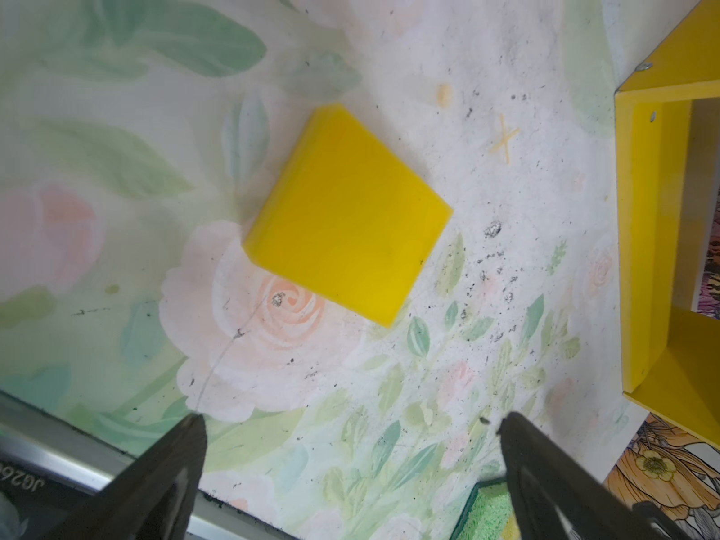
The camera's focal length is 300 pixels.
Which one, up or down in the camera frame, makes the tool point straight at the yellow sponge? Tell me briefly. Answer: Move up in the image.
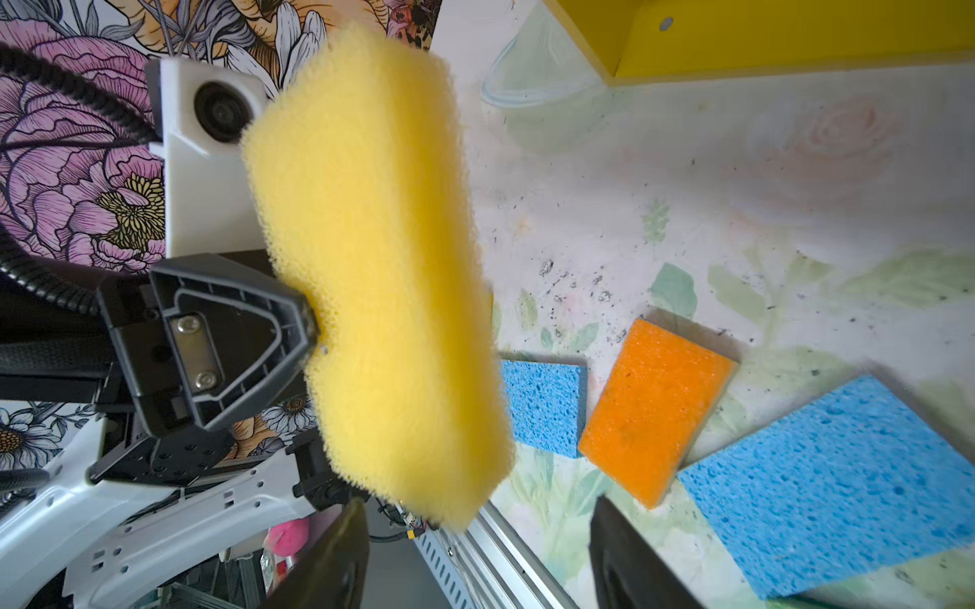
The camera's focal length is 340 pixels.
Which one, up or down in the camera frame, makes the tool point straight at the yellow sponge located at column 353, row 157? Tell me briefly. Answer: Move up in the image.
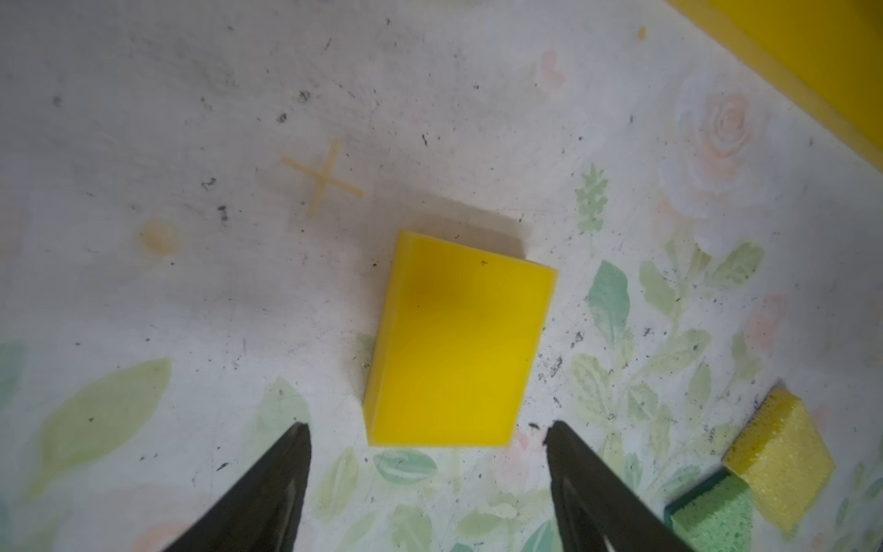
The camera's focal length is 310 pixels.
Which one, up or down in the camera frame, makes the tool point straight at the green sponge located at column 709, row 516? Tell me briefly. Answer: Move down in the image.
